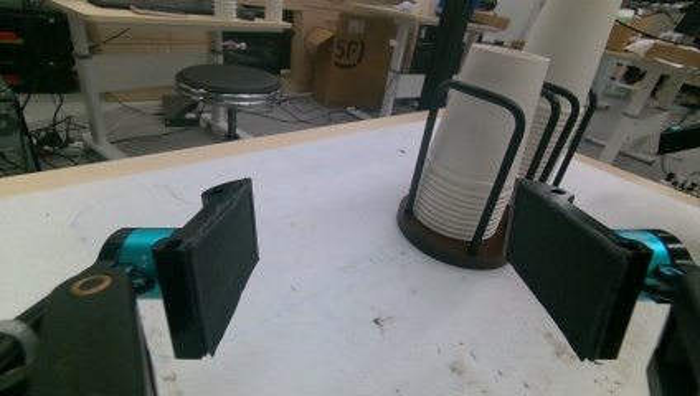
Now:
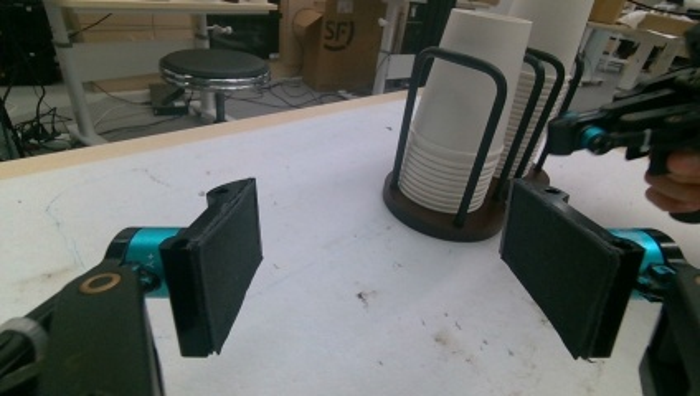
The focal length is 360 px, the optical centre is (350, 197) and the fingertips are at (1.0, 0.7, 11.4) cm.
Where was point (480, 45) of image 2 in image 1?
[497, 80]
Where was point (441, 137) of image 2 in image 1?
[458, 166]
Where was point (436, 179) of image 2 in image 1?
[451, 206]
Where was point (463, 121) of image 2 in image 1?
[480, 151]
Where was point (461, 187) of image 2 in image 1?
[476, 215]
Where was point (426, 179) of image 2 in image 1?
[441, 205]
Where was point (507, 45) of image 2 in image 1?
[525, 81]
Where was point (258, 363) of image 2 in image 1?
[277, 387]
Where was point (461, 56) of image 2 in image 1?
[479, 90]
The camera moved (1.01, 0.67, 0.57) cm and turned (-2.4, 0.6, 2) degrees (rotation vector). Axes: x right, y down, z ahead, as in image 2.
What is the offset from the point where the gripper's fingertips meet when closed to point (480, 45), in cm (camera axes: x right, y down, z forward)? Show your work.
In image 1: (497, 80)
Lens distortion: small
Without the rotation = (497, 80) rotated by (2.4, -0.6, -2) degrees = (490, 59)
Parallax in y = 59 - 45 = 14 px
Pixels from centre = 59 - 197 = -138 px
Depth = (focal length × move down - pixels from centre × move ahead) / parallax = (360 × 0.67 - (-138) × 0.57) / 14 = (241.2 - (-78.66)) / 14 = 319.86 / 14 = 22.8 cm
Right of the camera ≈ 8.4 cm
Down from the camera ≈ -9.8 cm
From the fingertips = (right, down, depth) - fingertips = (8.4, -9.8, 22.8) - (1.0, 0.7, 11.4) = (7.4, -10.5, 11.4) cm
Is that point where the fingertips would close? no
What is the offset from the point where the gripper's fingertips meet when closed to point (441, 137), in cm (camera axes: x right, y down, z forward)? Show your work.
In image 1: (458, 166)
Lens distortion: small
Without the rotation = (458, 166) rotated by (2.4, -0.6, -2) degrees = (453, 147)
Parallax in x = 453 - 441 = 12 px
Pixels from centre = 453 - 350 = 103 px
Depth = (focal length × move right - pixels from centre × move ahead) / parallax = (360 × 1.01 - 103 × 0.57) / 12 = (363.6 - 58.71) / 12 = 304.89 / 12 = 25.4 cm
Right of the camera = (x - centre x) × depth / focal length = (441 - 350) × 25.4 / 360 = 6.4 cm
Down from the camera = (y - centre y) × depth / focal length = (137 - 197) × 25.4 / 360 = -4.2 cm
From the fingertips = (right, down, depth) - fingertips = (6.4, -4.2, 25.4) - (1.0, 0.7, 11.4) = (5.4, -4.9, 14.0) cm
Is that point where the fingertips would close? no
